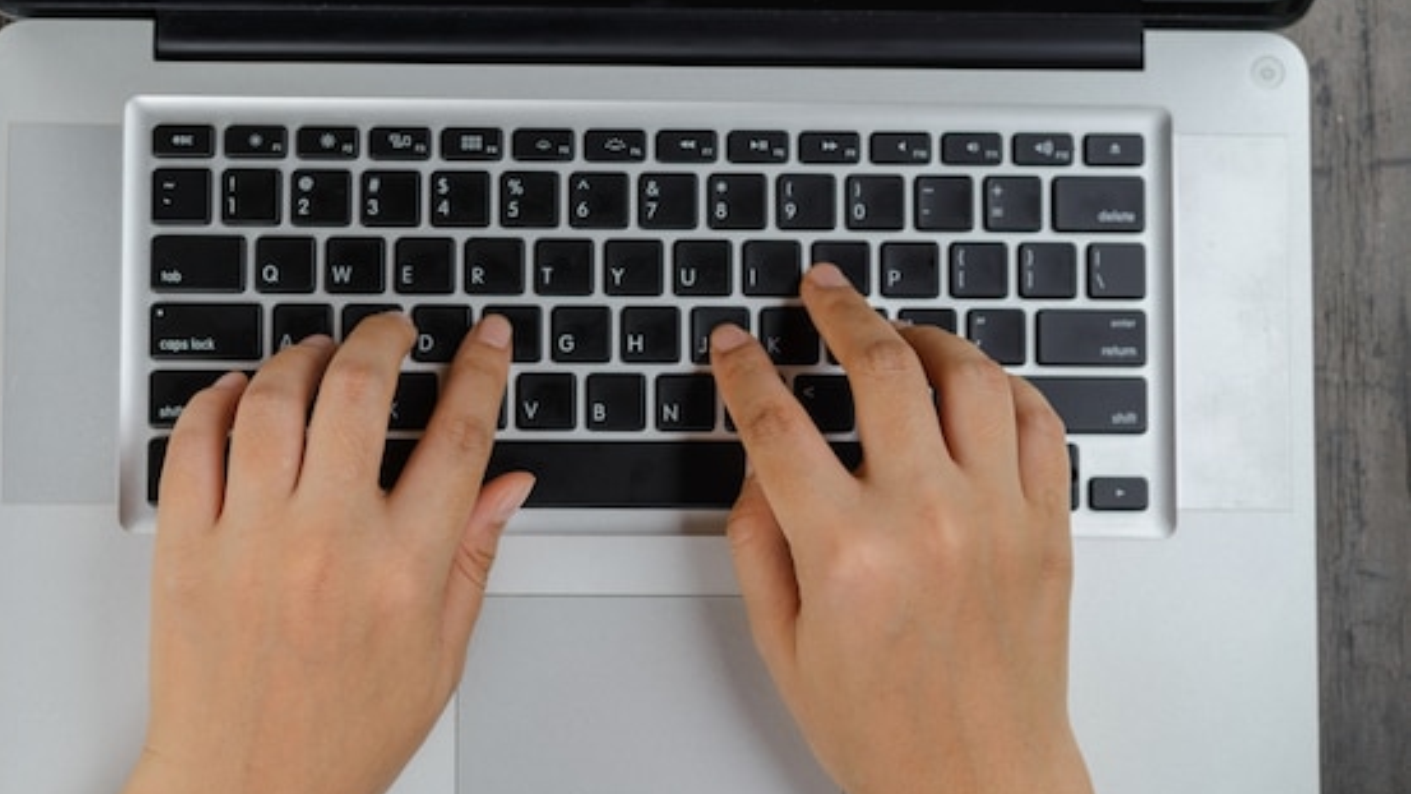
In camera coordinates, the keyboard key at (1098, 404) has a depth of 59.1 centimeters.
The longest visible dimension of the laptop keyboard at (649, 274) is 27.6 centimeters.
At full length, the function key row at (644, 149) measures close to 26.5 centimeters.
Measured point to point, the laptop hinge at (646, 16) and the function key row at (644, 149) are 3.6 centimeters apart.
